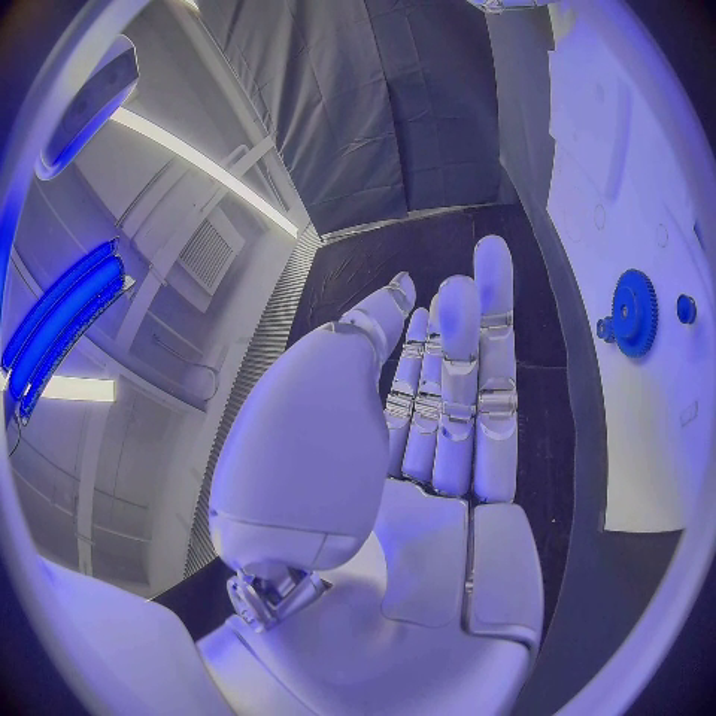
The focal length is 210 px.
<question>Which has the lower depth value, the spot at pixel column 181, row 300 or the spot at pixel column 469, row 161? Answer in a sentence.</question>
<answer>Between the spot at pixel column 181, row 300 and the spot at pixel column 469, row 161, the lens is nearest to the spot at pixel column 469, row 161.</answer>
<question>whats closer to the camera the spot at pixel column 230, row 322 or the spot at pixel column 524, row 343
Answer in a sentence.</question>
<answer>Of the spot at pixel column 230, row 322 and the spot at pixel column 524, row 343, nearest the camera position is the spot at pixel column 524, row 343.</answer>
<question>Is it the spot at pixel column 202, row 225 or the spot at pixel column 230, row 261 that's closer to the camera? Answer in a sentence.</question>
<answer>Of the two, the spot at pixel column 202, row 225 and the spot at pixel column 230, row 261, the one nearest the camera is the spot at pixel column 202, row 225.</answer>
<question>For this image, determine the depth of the spot at pixel column 217, row 282. In m, please. Answer in a sentence.</question>
<answer>From the viewpoint of this photo, the spot at pixel column 217, row 282 is 1.368 meters away.</answer>
<question>what's the real distance the spot at pixel column 181, row 300 to the spot at pixel column 202, row 225
In m, please. Answer in a sentence.</question>
<answer>In the real scene, the spot at pixel column 181, row 300 and the spot at pixel column 202, row 225 are separated by 0.505 meters, point to point.</answer>
<question>Estimate, in the real 3D scene, the distance from the spot at pixel column 524, row 343 to the spot at pixel column 230, row 261. In m, please. Answer in a sentence.</question>
<answer>Measured point to point, the spot at pixel column 524, row 343 and the spot at pixel column 230, row 261 are 2.043 meters apart.</answer>
